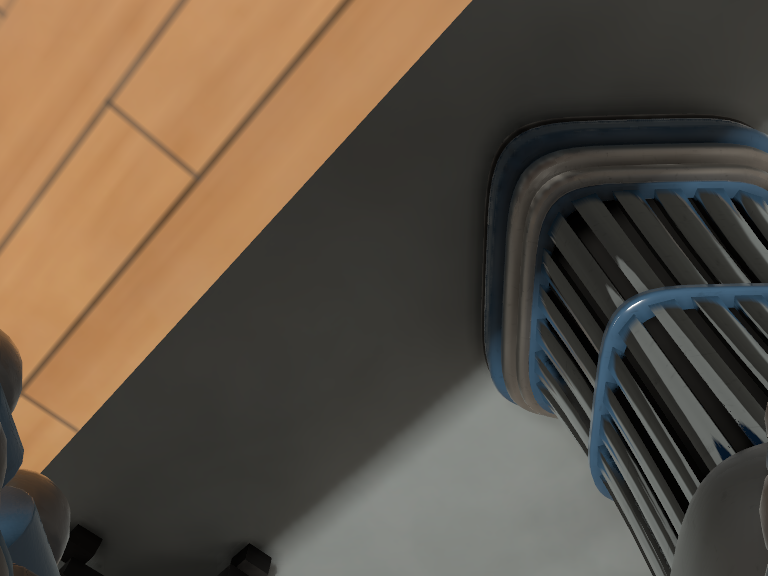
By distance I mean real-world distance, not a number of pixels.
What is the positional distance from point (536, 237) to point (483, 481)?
0.705 metres

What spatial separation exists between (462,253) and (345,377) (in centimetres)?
36.7

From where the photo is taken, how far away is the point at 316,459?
4.855 feet

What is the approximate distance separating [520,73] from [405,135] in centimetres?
22.3

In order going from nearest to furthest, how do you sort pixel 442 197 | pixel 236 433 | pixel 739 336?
pixel 739 336 < pixel 442 197 < pixel 236 433

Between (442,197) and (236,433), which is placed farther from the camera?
(236,433)

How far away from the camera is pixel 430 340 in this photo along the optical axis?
1346 millimetres

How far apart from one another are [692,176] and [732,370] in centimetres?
40.7

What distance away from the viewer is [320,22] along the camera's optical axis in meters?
0.374

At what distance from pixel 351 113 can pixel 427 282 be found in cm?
90.9

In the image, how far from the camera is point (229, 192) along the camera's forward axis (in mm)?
417

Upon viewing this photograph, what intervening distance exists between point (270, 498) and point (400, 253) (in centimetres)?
68.3

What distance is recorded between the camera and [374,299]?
131.1 cm

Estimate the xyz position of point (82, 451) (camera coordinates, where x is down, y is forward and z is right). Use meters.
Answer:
(0.370, 1.485, -0.682)

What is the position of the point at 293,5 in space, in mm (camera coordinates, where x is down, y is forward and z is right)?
(-159, 371, -51)

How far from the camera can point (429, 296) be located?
130.5cm

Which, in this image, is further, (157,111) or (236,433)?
(236,433)

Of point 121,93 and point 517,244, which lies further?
point 517,244

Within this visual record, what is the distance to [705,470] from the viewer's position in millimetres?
607

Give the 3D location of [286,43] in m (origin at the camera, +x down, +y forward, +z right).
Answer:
(-0.141, 0.379, -0.056)

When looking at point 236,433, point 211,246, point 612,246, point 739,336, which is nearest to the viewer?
point 211,246

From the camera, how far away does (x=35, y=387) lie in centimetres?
48.2

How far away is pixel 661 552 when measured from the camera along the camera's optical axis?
2.196 ft
